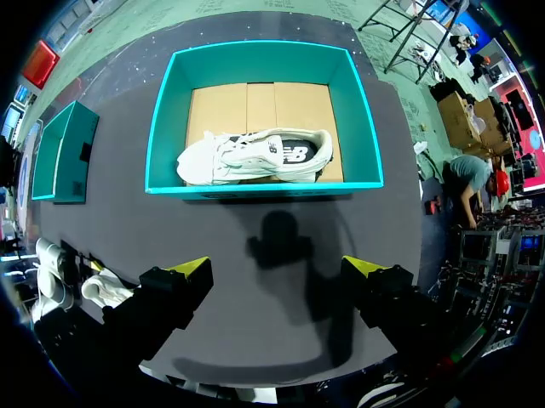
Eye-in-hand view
### Need depth of the white tongue located at [267, 149] from the camera. Tell me briefly.
Maybe 285mm.

### What's the minimum gripper opening that fits around the white sneaker located at [292, 155]? Tell me briefly.
72mm or so.

### What is the distance between the white sneaker located at [292, 155] and the white tongue located at [267, 149], measured point to point? Tell me briefly.
Close to 65mm.

